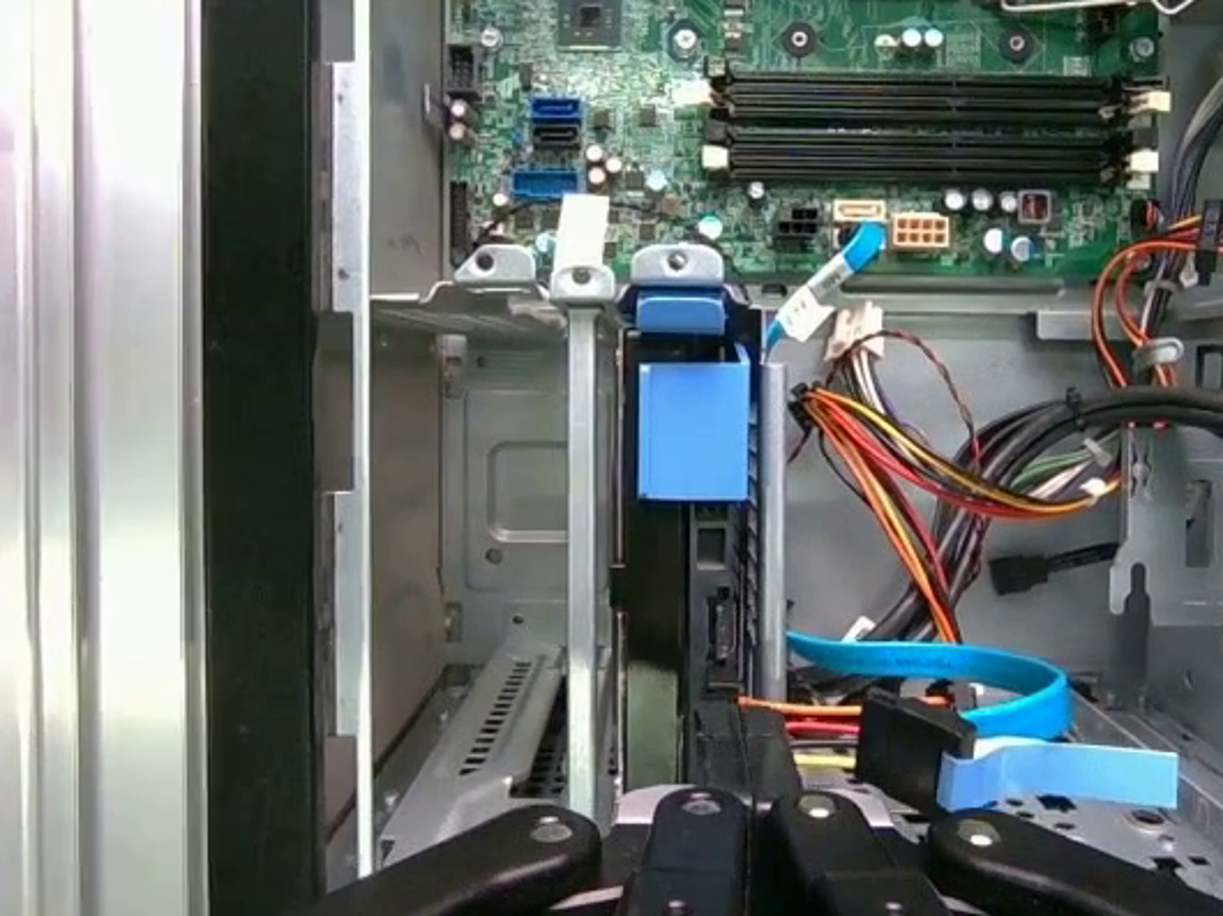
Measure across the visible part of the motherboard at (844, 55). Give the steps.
Actual size ~ 24.4 cm
Endpoints: (448, 55), (1157, 55)
Size in the image = 1157 - 448 = 709 px
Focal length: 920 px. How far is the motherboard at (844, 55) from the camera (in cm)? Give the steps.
Depth = focal length * actual size / size in the image = 920 * 24.4 / 709 = 31.7 cm
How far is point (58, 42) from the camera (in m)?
0.328
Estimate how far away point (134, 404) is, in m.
0.333
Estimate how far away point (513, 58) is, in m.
0.313
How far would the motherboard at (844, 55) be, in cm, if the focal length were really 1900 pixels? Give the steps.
Depth = focal length * actual size / size in the image = 1900 * 24.4 / 709 = 65.4 cm
